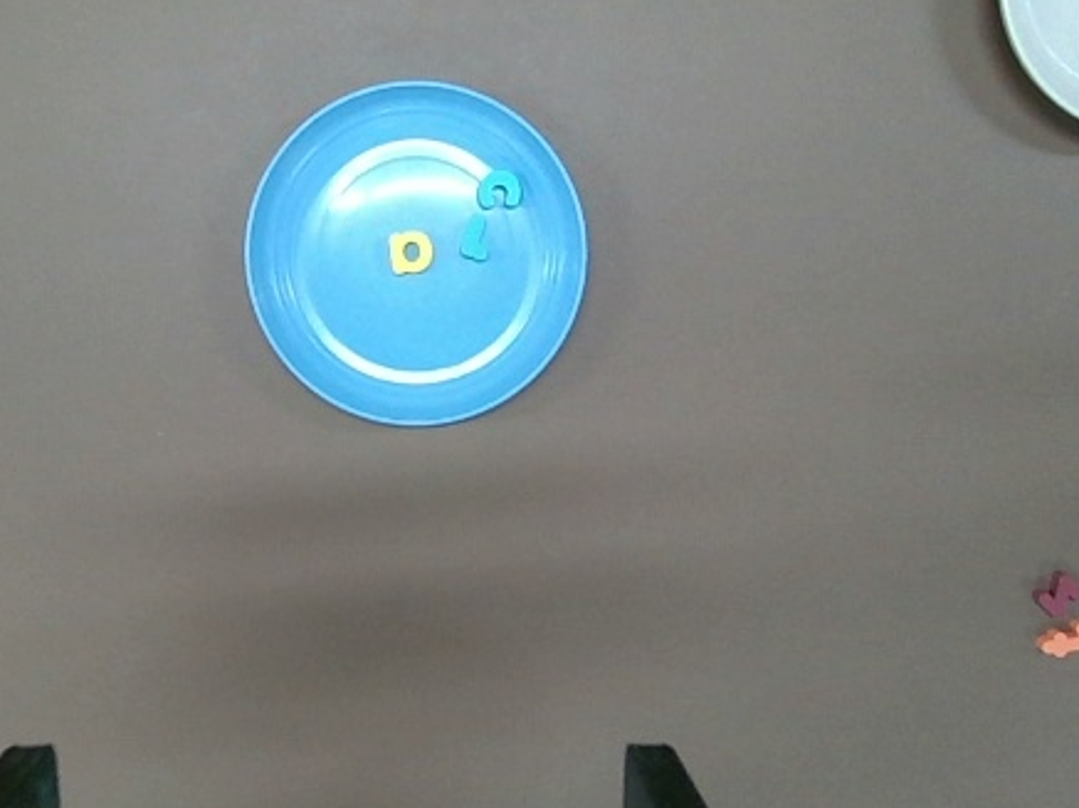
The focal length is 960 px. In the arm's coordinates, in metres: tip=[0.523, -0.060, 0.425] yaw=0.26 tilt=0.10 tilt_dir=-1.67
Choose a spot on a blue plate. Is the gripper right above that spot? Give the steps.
Blue plate: at (416, 255)
Where the gripper would land: (412, 381)
Offset right in the picture ≈ 0.004 m
Offset up in the picture ≈ 0.076 m
Picture right, in the arm's axes = (cos(yaw), sin(yaw)) = (cos(0.26), sin(0.26)) = (0.966, 0.257)
Picture up, in the arm's axes = (-sin(yaw), cos(yaw)) = (-0.257, 0.966)
Move = offset right × picture right + offset up × picture up = 0.004 × (0.966, 0.257) + 0.076 × (-0.257, 0.966) = (-0.016, 0.074) m
New position = tip + move = (0.523, -0.060) + (-0.016, 0.074) = (0.507, 0.014) m
Length of the move = √((-0.016)² + 0.074²) = 0.076 m
Lined up (within 0.02 m)? 0.076 ≥ 0.02, so no
